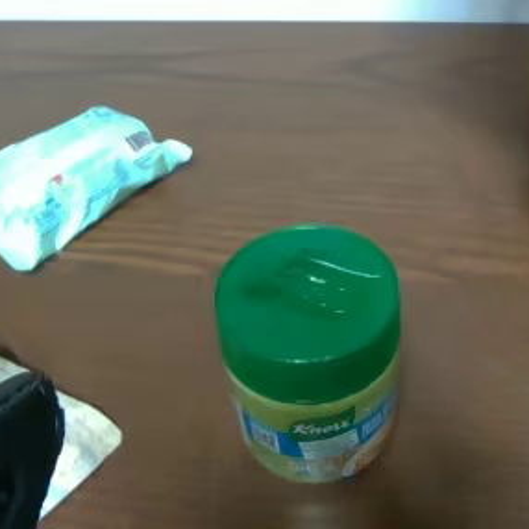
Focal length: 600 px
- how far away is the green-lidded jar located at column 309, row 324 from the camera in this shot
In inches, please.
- approx. 7.9 in
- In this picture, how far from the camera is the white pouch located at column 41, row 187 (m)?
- approx. 0.340 m
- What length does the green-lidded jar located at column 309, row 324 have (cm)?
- approx. 9.8 cm
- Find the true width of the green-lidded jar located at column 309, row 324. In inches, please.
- approx. 2.4 in
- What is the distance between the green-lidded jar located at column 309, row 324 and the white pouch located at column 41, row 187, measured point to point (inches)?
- approx. 8.6 in
